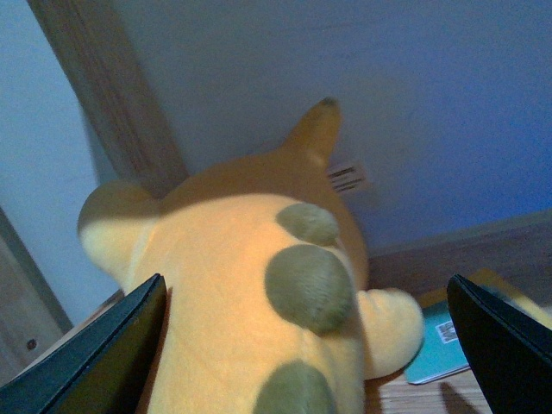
[request] Determine the distance from the orange-yellow plush animal seen at [233, 292] to the spot at [146, 79].
[reply] 28.3 cm
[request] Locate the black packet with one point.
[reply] There isn't a black packet in this view.
[request] How much distance separates the camera from the spot at [220, 396]?
[reply] 8.0 cm
